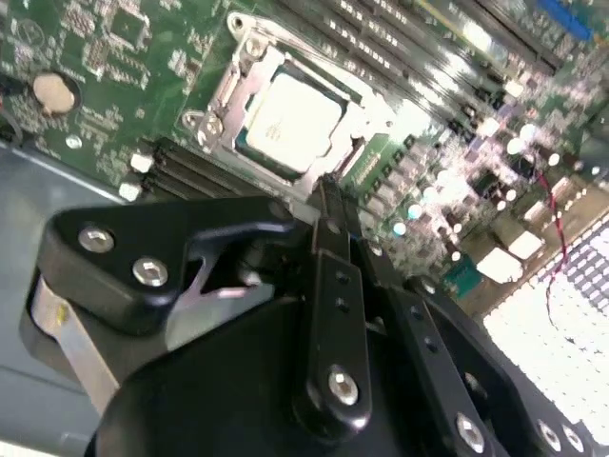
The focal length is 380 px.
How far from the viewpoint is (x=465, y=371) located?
0.10 m

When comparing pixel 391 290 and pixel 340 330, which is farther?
pixel 391 290

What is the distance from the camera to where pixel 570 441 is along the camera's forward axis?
0.08m

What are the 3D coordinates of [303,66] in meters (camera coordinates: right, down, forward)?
(0.000, -0.081, 0.189)

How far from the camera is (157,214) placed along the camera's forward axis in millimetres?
87

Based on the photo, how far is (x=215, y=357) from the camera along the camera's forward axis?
65 millimetres

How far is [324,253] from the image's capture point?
0.10 m

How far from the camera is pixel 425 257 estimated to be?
0.843ft

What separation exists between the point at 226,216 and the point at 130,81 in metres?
0.14

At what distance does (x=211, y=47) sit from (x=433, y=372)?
0.588 ft

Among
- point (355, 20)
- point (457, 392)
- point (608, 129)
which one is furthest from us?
point (608, 129)

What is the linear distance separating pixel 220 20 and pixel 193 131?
59 mm

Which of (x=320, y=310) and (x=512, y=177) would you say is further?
(x=512, y=177)

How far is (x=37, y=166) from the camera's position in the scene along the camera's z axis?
21.1cm

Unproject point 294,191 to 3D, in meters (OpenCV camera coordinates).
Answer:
(-0.005, -0.021, 0.228)

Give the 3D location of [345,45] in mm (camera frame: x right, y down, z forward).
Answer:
(21, -90, 186)

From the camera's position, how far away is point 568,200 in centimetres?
21.7

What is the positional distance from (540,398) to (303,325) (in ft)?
0.19

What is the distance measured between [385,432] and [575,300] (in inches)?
6.98

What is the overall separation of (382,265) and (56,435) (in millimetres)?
285

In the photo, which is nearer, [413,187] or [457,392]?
[457,392]

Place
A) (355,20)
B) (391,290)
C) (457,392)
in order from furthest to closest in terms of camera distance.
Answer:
(355,20), (391,290), (457,392)

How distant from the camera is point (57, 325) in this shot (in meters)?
0.07
